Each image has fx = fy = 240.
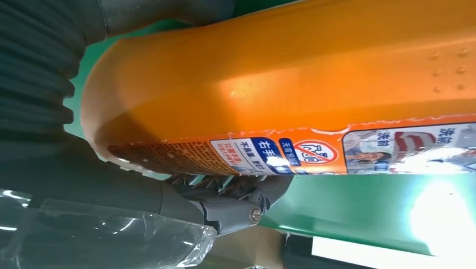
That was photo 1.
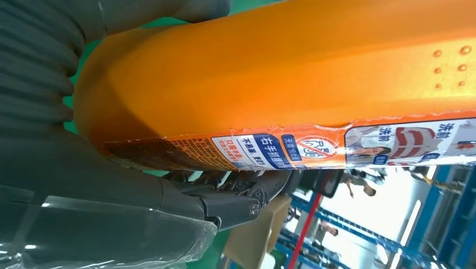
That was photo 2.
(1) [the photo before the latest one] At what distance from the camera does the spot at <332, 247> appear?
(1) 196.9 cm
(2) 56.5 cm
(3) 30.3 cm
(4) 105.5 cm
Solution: (2) 56.5 cm
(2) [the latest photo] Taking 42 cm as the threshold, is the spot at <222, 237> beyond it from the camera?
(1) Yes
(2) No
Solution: (1) Yes
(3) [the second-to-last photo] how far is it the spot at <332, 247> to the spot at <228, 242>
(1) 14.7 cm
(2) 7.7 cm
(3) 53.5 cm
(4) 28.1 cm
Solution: (4) 28.1 cm
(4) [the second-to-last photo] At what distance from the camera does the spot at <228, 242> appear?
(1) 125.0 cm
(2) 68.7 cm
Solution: (2) 68.7 cm
